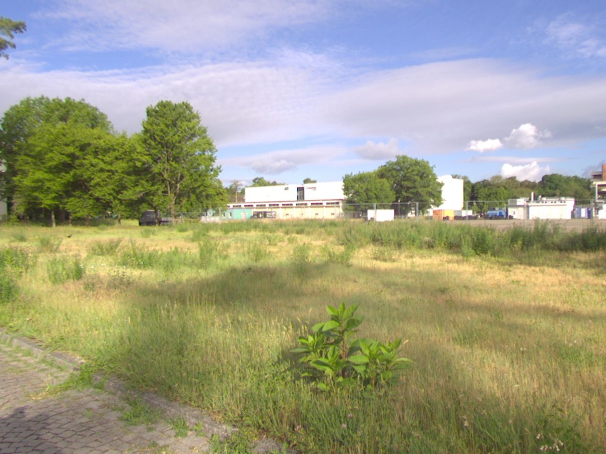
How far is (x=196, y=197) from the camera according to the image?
49.9 metres

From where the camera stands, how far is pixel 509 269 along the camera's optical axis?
40.8 feet

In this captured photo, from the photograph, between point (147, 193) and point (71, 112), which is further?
point (71, 112)

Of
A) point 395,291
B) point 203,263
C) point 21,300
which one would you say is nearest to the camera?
point 21,300

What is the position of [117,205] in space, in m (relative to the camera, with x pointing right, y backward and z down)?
(-18.78, -52.44, -2.22)

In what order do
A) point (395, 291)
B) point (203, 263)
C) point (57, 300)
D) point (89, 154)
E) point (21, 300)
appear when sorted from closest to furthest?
point (21, 300)
point (57, 300)
point (395, 291)
point (203, 263)
point (89, 154)

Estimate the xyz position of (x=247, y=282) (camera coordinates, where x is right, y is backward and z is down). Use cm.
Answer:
(-110, -1024, 107)

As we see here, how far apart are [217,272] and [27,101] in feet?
234

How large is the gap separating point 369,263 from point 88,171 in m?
48.0

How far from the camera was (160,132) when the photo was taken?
4336 cm

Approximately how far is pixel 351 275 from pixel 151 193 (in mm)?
37806

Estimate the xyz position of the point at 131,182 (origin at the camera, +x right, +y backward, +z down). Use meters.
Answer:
(-15.77, -47.49, -3.98)

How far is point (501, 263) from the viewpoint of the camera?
43.9 ft

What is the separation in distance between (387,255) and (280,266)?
11.0ft

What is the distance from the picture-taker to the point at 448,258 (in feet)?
48.7

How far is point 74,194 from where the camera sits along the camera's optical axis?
186ft

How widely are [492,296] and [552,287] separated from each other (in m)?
1.46

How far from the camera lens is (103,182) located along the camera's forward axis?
51.7 meters

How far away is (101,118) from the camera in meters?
73.0

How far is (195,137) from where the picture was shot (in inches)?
1800

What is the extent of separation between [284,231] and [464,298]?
22.4 metres

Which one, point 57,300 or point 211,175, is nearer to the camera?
point 57,300
